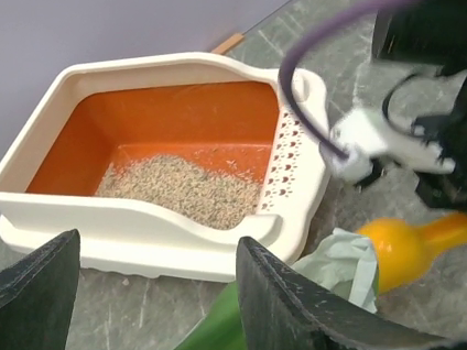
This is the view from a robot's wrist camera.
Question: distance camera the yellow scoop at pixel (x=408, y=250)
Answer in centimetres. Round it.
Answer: 34

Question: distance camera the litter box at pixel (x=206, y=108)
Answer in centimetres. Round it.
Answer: 60

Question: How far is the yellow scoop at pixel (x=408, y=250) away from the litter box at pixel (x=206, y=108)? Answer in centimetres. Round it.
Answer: 34

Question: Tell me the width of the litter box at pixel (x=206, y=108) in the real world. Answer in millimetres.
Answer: 374

